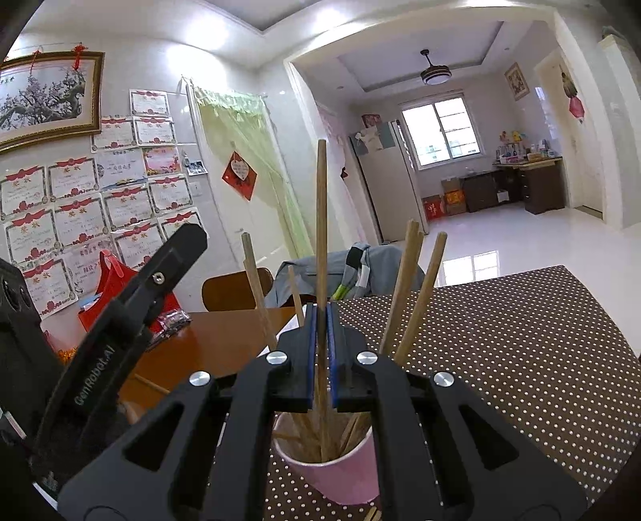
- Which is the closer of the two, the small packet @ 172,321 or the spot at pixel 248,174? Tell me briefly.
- It looks like the small packet @ 172,321 is nearer.
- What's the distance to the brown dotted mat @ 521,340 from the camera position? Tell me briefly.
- Looks like 25 centimetres.
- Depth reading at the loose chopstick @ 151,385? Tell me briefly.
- It's 41 centimetres away.
